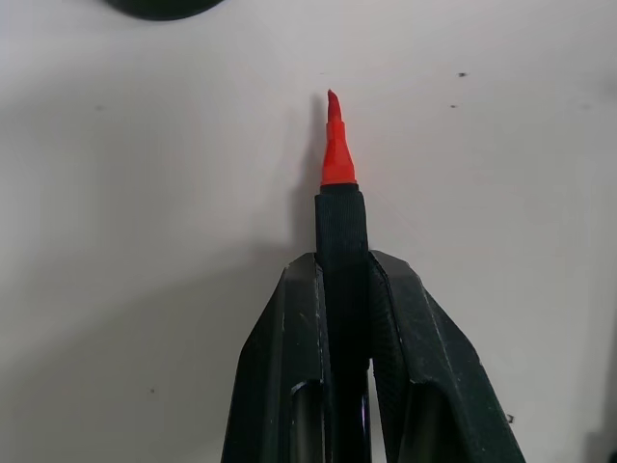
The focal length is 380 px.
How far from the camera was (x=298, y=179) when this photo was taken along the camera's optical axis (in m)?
0.108

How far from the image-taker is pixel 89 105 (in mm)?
111

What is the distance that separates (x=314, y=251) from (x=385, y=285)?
3.0cm

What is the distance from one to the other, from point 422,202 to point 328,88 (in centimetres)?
4.3

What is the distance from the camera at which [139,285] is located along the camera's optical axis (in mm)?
101

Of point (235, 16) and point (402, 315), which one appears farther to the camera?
point (235, 16)

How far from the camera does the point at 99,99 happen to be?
0.366 feet

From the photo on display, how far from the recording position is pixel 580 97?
0.116 m

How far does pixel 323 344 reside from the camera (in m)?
0.065

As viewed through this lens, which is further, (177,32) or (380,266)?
(177,32)

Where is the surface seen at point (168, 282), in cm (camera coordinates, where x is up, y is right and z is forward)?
(-1.3, -3.7, 10.1)

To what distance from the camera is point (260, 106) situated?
4.41 inches

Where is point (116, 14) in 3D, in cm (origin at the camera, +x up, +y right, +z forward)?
(6.7, -6.0, 11.7)

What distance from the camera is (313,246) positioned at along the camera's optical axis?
0.341 ft

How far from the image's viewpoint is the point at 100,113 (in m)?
0.111

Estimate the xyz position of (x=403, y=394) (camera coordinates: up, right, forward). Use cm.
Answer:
(-2.6, 1.5, 6.1)

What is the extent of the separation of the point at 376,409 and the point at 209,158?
0.080 m

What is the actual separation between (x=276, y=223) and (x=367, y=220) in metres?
0.025

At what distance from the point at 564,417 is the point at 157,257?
11.6cm
